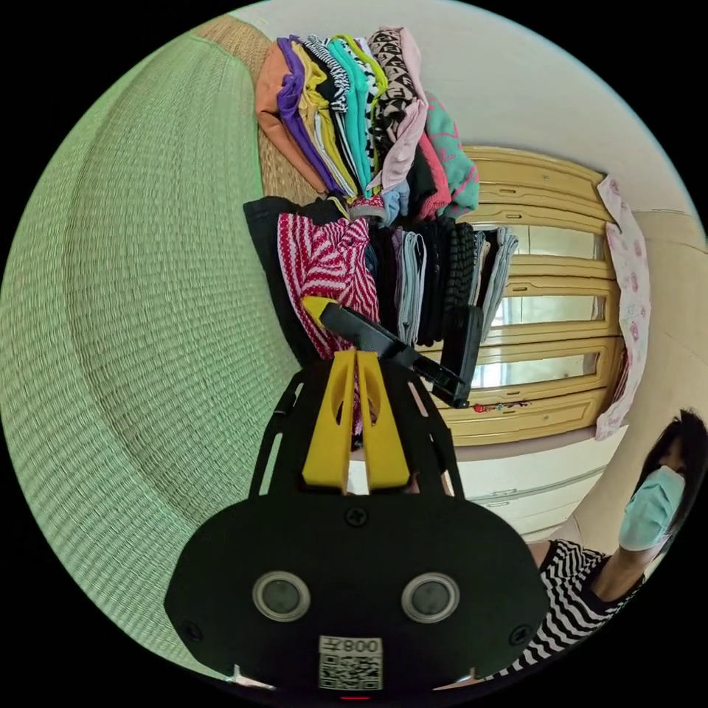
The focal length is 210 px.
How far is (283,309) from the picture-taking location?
254 mm

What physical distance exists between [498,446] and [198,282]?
1788mm

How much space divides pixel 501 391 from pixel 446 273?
3.013 ft

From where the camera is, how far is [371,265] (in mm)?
633

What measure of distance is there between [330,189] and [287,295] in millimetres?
331

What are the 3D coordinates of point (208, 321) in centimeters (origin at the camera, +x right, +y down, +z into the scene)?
(-13.6, -3.7, 15.9)

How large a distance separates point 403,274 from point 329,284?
0.435 m

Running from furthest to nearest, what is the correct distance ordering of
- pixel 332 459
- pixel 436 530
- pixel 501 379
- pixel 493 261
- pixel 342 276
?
pixel 501 379 > pixel 493 261 > pixel 342 276 > pixel 332 459 > pixel 436 530

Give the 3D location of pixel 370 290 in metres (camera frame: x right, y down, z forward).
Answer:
(0.032, -0.169, 0.482)

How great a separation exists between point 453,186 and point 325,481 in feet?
2.631

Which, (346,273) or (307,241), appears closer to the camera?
(307,241)

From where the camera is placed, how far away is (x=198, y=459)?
13.5cm

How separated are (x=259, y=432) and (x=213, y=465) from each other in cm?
6.8

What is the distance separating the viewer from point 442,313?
67.0cm

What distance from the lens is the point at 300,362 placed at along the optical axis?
0.971ft

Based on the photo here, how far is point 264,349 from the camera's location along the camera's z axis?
9.08 inches

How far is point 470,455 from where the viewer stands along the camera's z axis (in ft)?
4.241

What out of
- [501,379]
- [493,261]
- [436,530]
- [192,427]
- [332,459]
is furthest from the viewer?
[501,379]

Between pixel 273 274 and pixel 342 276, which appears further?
pixel 342 276

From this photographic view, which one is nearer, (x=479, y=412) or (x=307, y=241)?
(x=307, y=241)

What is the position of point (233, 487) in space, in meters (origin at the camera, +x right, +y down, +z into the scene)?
(-0.123, 0.125, 0.162)

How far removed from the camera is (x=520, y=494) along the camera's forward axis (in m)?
1.256

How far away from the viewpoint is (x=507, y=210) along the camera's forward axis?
71.4cm
